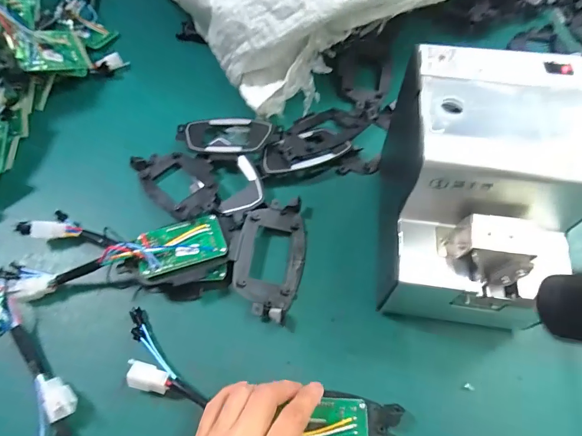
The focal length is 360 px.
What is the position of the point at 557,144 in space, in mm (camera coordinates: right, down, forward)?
(173, -48, 233)

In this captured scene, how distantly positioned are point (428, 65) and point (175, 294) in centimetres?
28.6

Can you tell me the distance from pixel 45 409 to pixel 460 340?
0.334 metres

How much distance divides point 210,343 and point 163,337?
4.2 centimetres

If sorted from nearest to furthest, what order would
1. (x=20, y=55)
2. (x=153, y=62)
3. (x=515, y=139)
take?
(x=515, y=139) → (x=20, y=55) → (x=153, y=62)

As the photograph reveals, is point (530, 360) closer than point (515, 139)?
No

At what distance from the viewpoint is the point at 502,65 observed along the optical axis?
0.266 meters

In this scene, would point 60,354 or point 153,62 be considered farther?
point 153,62

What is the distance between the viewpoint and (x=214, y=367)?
0.306 m

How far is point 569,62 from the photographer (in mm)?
265

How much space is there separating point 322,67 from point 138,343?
0.341 meters

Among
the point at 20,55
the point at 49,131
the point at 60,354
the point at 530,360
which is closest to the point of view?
the point at 530,360

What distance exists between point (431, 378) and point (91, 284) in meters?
0.312

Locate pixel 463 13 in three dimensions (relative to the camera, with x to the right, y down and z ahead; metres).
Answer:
(0.243, -0.287, 0.503)

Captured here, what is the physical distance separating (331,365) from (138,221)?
1.265 feet

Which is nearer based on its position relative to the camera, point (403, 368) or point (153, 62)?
point (403, 368)

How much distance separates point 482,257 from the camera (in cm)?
24.5

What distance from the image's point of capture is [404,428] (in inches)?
11.26

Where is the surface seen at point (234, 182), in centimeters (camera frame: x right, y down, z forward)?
(-6.3, -3.9, 39.7)

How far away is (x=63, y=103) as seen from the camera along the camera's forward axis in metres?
0.468

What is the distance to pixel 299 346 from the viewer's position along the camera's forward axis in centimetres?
30.9

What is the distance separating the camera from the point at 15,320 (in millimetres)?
307

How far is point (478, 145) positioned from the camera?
0.238 m
